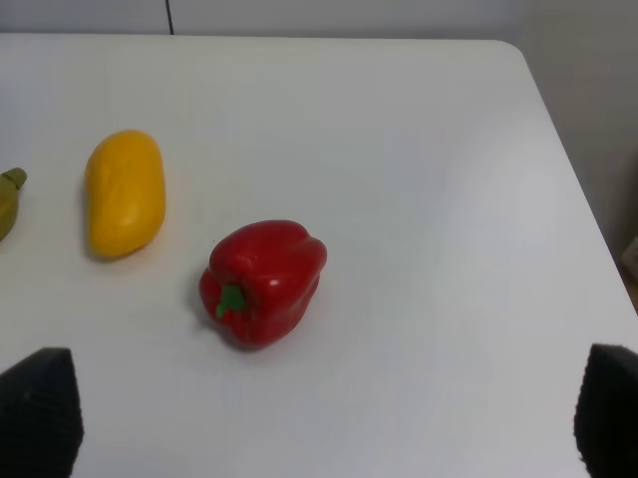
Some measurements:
### Find the real distance, not the image one, between the spot at (408,164) and the spot at (604,173).
~18.2 inches

### Find the real distance, not the image one, between the spot at (160,321) and the spot at (563,105).
~23.4 inches

### Find the real distance, not the image one, between the spot at (224,98) and the spot at (185,380).
~12.5 inches

